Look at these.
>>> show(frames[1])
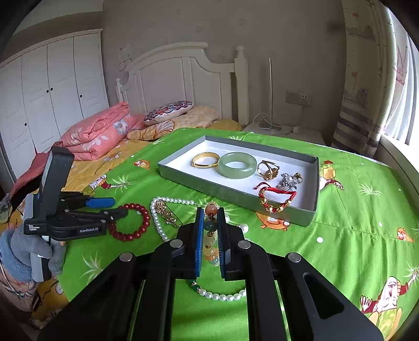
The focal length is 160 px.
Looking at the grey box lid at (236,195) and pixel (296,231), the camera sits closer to pixel (296,231).
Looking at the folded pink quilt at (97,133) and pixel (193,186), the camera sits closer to pixel (193,186).
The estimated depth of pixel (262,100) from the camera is 1.002 m.
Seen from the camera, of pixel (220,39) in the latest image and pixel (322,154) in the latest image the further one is pixel (220,39) in the latest image.
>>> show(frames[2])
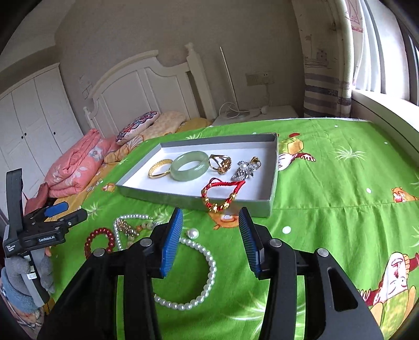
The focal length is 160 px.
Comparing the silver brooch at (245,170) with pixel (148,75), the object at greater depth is pixel (148,75).
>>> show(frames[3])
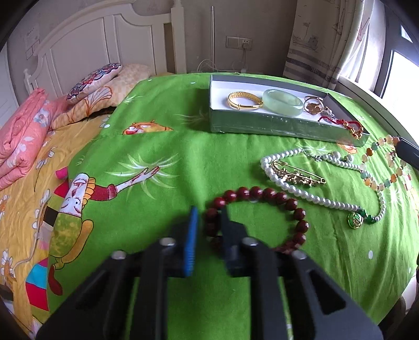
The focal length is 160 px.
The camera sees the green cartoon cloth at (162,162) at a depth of 0.166 m.
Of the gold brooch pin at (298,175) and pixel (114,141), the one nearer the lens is the gold brooch pin at (298,175).
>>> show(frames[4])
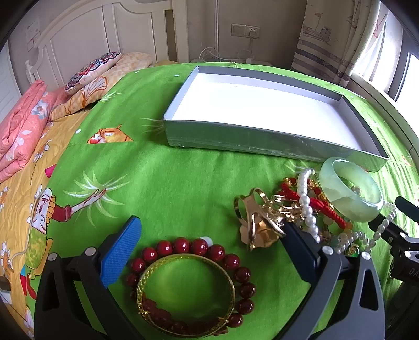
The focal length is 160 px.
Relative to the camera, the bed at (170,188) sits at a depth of 0.131 m.
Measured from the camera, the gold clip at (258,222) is 0.096 m away.
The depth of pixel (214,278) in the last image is 0.091 m.
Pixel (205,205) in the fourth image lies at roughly 0.123 m from the camera.
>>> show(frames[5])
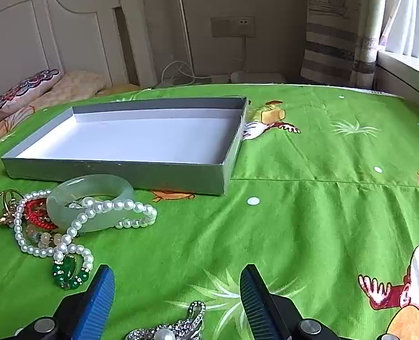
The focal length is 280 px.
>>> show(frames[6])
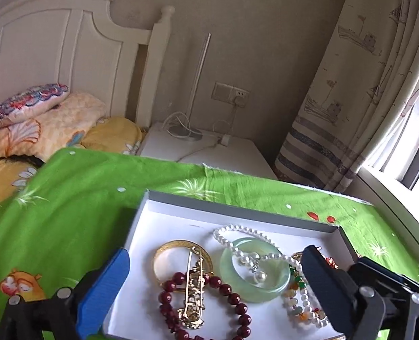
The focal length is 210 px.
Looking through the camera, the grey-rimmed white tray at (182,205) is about 0.247 m away.
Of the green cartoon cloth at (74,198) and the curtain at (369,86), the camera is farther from the curtain.
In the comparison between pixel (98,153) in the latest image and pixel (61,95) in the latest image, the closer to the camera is pixel (98,153) in the latest image.
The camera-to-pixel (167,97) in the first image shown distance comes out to 1.314 m.
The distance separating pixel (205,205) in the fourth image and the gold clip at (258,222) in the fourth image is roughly 0.044 m.
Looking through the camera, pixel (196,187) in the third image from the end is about 0.132 m away.
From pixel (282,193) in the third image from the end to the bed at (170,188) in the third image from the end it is 0.090 m.
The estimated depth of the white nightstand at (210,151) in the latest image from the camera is 0.822 m.
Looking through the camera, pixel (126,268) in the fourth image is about 0.091 m away.
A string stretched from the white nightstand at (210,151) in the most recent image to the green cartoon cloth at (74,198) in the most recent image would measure 0.629 m.
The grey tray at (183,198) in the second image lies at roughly 0.213 m from the camera.
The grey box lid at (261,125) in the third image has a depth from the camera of 0.186 m.
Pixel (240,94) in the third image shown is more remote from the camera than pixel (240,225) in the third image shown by 0.165 m.
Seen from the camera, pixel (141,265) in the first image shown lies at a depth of 0.065 m.
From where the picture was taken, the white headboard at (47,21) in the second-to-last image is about 1.020 m away.
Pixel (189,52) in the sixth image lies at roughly 0.843 m from the camera.
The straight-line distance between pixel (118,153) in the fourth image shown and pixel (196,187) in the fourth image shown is 0.096 m.
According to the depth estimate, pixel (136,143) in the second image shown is 0.912 m from the camera.
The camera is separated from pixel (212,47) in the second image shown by 0.820 m.
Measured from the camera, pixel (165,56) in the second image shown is 0.924 m away.
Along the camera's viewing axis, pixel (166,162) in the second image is 0.360 m out.
